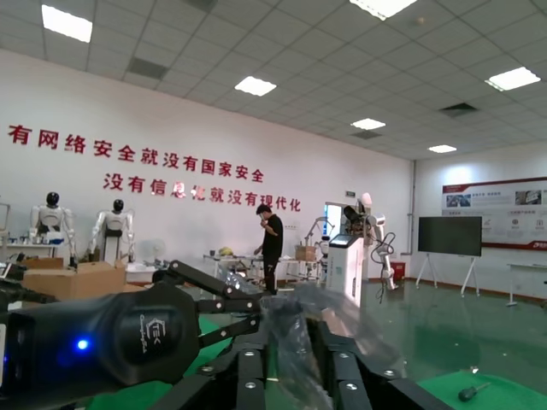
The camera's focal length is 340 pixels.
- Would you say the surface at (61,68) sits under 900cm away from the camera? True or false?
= True
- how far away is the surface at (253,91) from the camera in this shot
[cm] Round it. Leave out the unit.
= 553
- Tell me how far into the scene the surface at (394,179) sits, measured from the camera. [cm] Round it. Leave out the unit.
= 839
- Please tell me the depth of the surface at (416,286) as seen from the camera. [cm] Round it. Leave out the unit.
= 737
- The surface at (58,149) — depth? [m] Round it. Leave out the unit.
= 4.99
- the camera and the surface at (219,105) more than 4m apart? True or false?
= True
